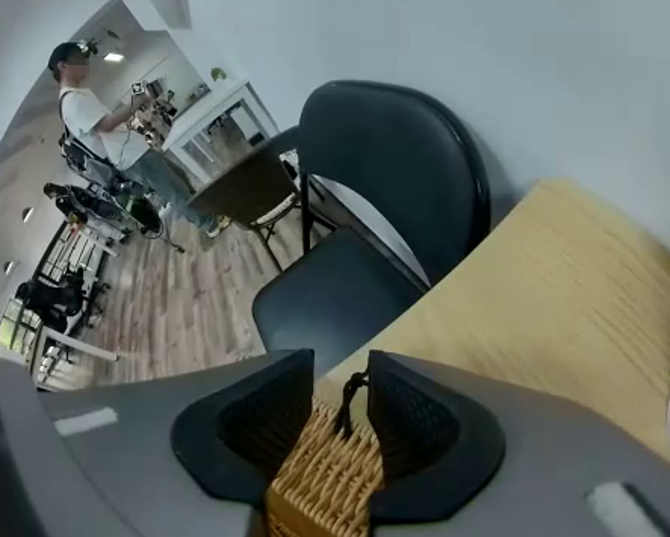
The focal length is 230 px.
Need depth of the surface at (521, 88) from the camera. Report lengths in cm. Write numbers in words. Eleven centimetres
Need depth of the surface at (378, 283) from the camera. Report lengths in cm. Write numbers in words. Fifty-three centimetres
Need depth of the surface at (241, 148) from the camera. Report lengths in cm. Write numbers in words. Two hundred twenty centimetres
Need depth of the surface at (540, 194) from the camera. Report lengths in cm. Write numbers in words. Fourteen centimetres
